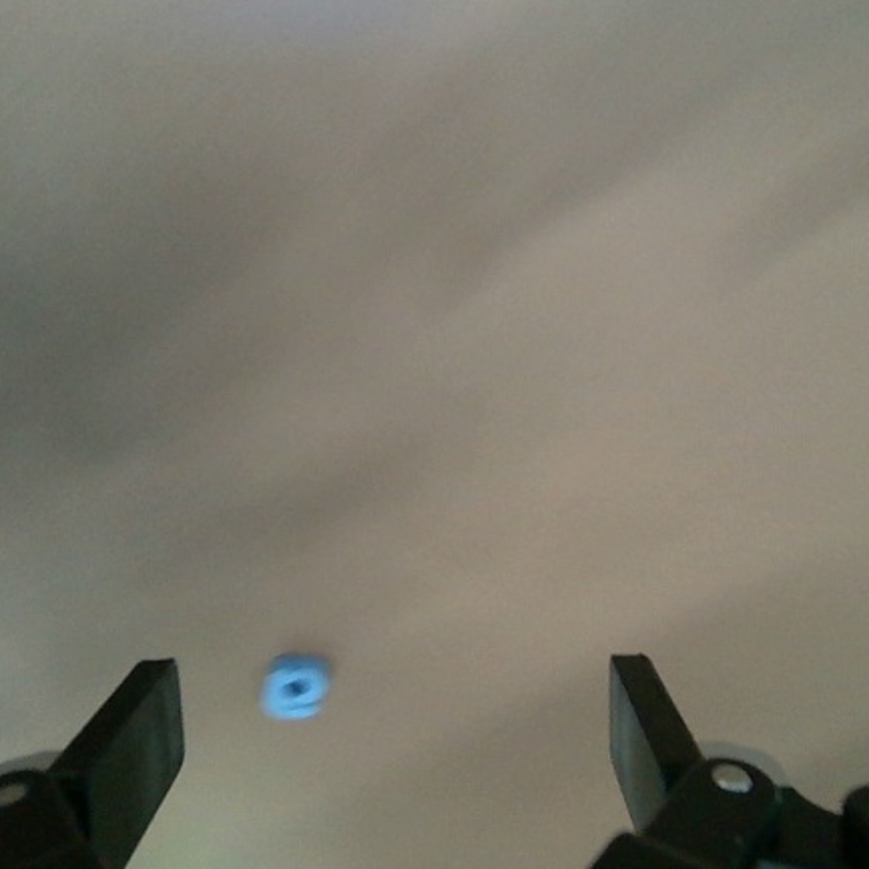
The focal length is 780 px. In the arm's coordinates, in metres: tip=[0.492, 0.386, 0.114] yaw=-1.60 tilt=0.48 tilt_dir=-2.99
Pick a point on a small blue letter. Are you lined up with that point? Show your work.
Small blue letter: pixel (296, 689)
Spot straight below the gripper: (378, 377)
Offset right in the image ≈ -0.045 m
Offset up in the image ≈ -0.155 m
Image right, in the arm's axes = (cos(yaw), sin(yaw)) = (cos(-1.60), sin(-1.60)) = (-0.029, -1.000)
Image up, in the arm's axes = (-sin(yaw), cos(yaw)) = (1.000, -0.029)
Move = offset right · image right + offset up · image up = -0.045 · (-0.029, -1.000) + (-0.155) · (1.000, -0.029) = (-0.154, 0.049) m
Target = tip + move = (0.492, 0.386) + (-0.154, 0.049) = (0.338, 0.435) m
Length of the move = √((-0.154)² + 0.049²) = 0.162 m
Lined up (within 0.02 m)? 0.162 ≥ 0.02, so no
